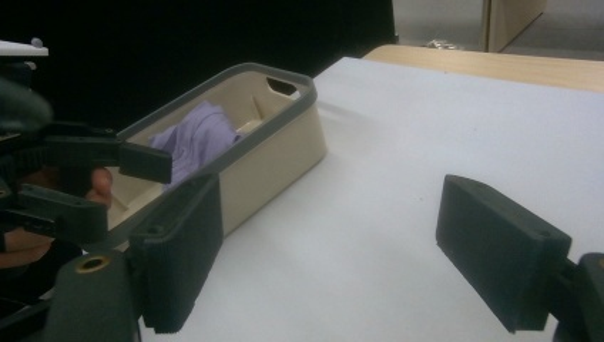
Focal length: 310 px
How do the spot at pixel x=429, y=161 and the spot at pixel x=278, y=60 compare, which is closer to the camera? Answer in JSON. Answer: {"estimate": "spot at pixel x=429, y=161"}
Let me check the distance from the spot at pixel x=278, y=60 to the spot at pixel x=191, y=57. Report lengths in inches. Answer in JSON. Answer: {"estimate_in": 12.9}
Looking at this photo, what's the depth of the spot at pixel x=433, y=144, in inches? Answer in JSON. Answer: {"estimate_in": 12.9}
